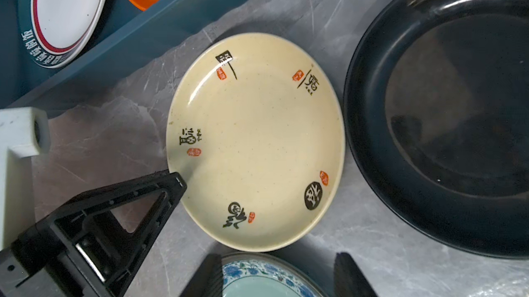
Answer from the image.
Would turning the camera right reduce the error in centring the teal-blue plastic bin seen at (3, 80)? no
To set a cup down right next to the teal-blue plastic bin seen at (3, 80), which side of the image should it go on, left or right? left
